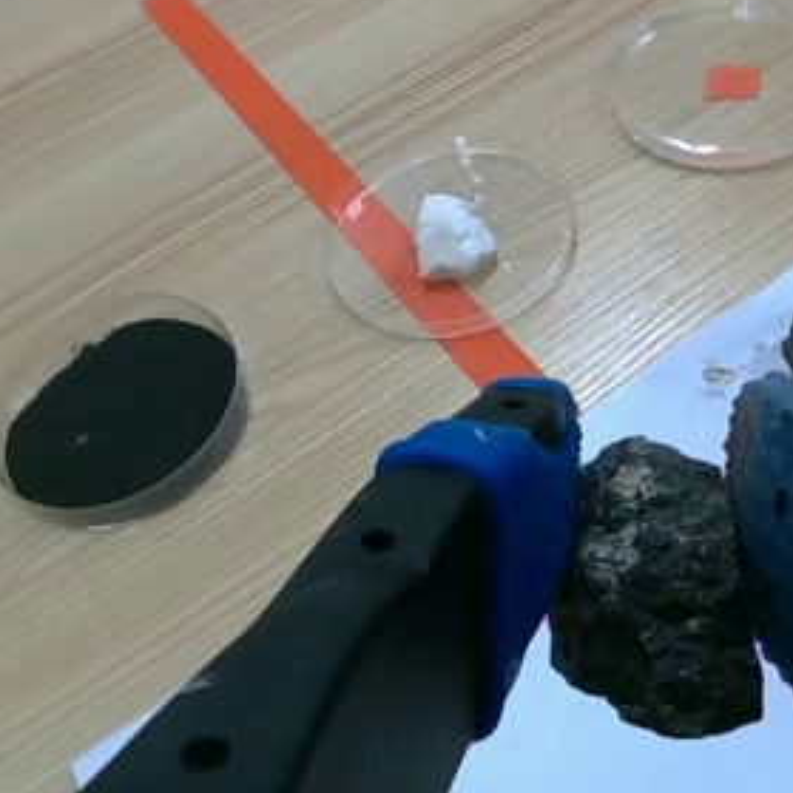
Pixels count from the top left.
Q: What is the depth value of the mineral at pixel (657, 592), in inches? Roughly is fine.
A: Roughly 5 inches from the viewpoint.
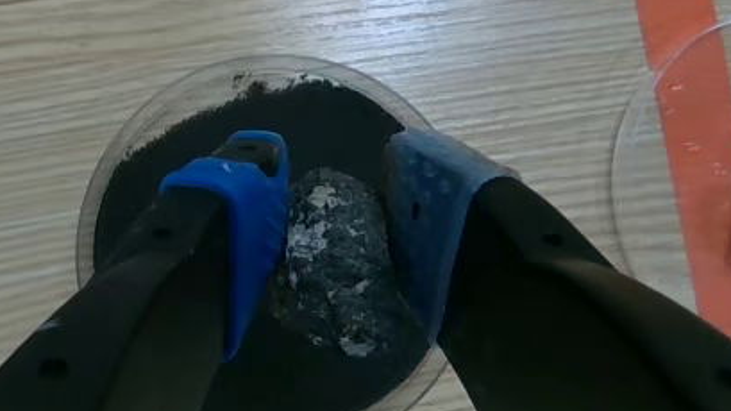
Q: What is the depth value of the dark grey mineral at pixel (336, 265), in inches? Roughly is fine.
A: Roughly 6 inches from the viewpoint.
